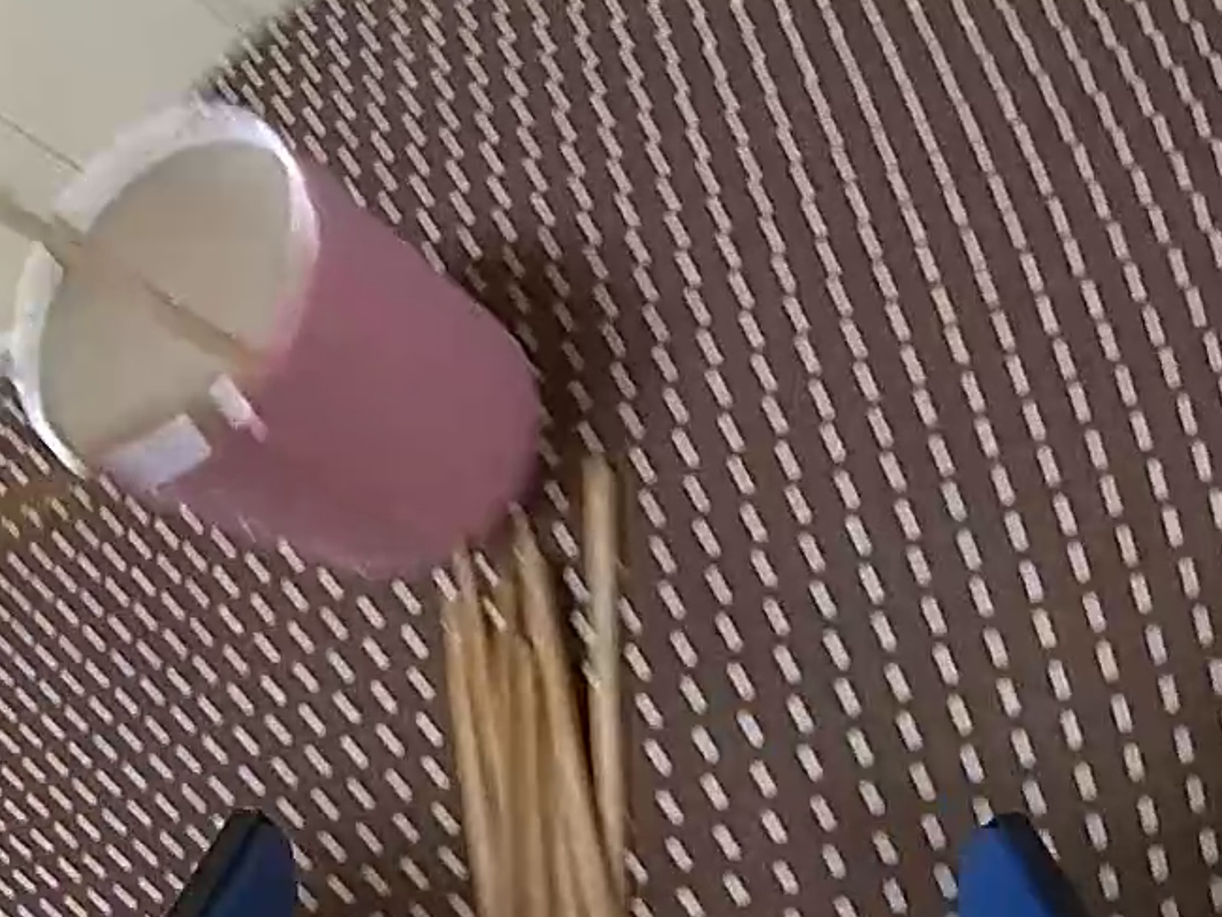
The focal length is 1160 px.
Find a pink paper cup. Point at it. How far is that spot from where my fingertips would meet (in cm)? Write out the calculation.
Where the fingertips would meet: pixel (634, 855), depth ≈ 12.9 cm
Pink paper cup: pixel (345, 383), depth ≈ 22.3 cm
Ahead = object depth − fingertip depth = 22.3 − 12.9 = 9.4 cm
Right of the fingertips ≈ -5.6 cm
Down from the fingertips ≈ -6.7 cm
Straight-line distance = √(ahead² + right² + down²) = √(9.4² + (-5.6)² + (-6.7)²) = 12.8 cm
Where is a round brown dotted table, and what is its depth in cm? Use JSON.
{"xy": [1098, 251], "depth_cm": 26.0}
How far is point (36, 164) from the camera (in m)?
0.88
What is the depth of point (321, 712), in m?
0.30
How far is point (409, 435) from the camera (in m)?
0.25
